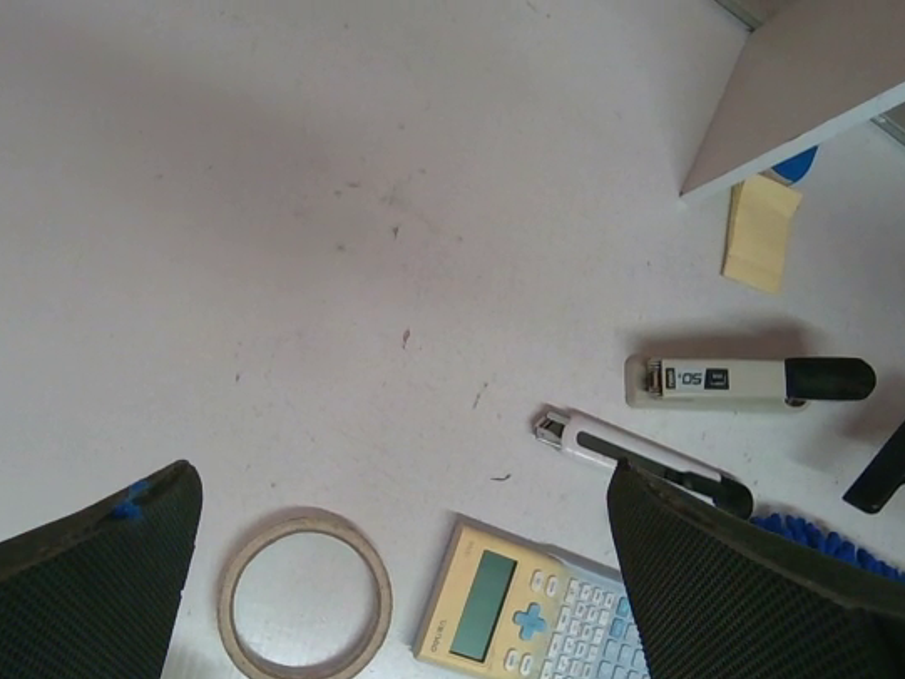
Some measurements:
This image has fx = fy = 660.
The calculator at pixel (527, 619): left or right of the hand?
Right, I think.
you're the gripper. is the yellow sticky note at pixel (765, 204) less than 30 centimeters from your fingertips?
No
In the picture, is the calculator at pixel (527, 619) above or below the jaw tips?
The calculator at pixel (527, 619) appears below the jaw tips in the picture.
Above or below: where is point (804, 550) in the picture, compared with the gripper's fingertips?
In the picture, point (804, 550) is below the gripper's fingertips.
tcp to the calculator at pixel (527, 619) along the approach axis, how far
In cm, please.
6.0 centimeters more.
